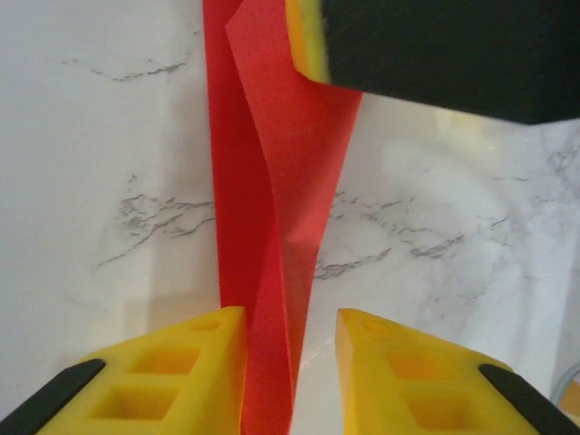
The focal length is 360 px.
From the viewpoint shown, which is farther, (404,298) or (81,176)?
(404,298)

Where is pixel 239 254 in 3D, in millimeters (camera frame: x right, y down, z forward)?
(-14, 11, 98)

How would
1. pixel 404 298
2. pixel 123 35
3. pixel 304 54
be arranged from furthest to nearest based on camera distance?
pixel 404 298, pixel 123 35, pixel 304 54

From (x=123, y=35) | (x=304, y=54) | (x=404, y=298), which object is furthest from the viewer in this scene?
(x=404, y=298)

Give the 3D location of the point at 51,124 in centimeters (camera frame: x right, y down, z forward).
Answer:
(-5.5, -2.1, 8.1)

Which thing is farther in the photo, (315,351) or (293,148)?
(315,351)

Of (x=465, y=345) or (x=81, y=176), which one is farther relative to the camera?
(x=465, y=345)

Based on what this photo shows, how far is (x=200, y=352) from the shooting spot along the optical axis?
0.068 metres

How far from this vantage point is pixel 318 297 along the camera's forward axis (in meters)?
0.111

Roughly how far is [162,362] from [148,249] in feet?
0.096

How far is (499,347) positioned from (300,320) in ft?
0.352

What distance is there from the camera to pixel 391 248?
12.6cm

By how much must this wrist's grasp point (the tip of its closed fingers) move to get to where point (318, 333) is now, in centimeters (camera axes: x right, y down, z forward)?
(0.8, 0.7, 1.5)

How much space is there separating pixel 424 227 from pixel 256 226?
0.229ft

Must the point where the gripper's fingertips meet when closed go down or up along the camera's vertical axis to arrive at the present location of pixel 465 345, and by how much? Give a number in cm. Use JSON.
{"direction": "down", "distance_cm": 2.2}

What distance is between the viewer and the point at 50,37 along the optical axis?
0.082 m

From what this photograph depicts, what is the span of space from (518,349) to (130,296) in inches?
6.41

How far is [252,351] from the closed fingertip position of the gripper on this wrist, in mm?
14

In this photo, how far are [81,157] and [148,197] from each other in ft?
0.058

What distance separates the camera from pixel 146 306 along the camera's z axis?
8.8 cm

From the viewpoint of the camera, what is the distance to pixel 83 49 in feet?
0.280

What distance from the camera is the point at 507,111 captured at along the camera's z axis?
0.154 feet

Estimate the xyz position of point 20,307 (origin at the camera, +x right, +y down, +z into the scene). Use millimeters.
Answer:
(-58, 20, 76)

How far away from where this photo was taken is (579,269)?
185 millimetres

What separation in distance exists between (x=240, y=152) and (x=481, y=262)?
113mm

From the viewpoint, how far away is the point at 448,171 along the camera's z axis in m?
0.142

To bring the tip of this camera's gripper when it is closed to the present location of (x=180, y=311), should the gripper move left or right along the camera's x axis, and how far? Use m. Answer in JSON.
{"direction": "left", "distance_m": 0.029}
